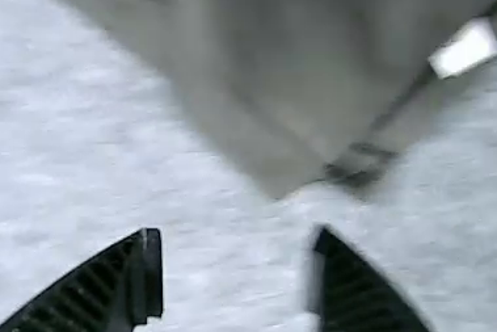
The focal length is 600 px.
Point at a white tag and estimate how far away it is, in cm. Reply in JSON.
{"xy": [475, 43], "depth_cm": 17.2}
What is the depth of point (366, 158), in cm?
19.2
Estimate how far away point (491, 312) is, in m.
0.196
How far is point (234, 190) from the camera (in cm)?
21.2
